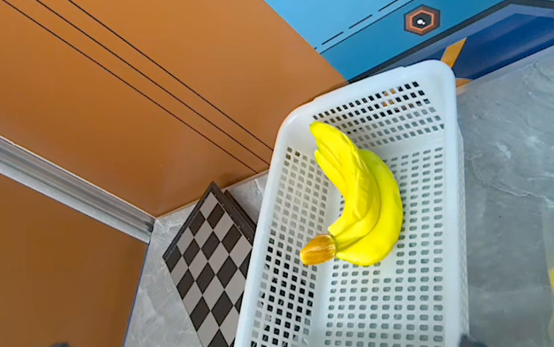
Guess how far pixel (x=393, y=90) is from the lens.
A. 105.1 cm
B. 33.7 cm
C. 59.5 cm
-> C. 59.5 cm
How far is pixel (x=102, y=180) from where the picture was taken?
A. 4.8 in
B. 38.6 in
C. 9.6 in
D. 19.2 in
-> B. 38.6 in
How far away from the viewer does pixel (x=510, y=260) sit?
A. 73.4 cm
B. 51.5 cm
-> B. 51.5 cm
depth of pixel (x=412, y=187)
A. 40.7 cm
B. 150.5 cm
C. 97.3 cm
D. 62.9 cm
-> D. 62.9 cm
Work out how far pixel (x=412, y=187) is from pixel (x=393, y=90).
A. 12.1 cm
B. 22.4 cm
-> A. 12.1 cm
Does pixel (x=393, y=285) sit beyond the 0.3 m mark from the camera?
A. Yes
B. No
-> A. Yes
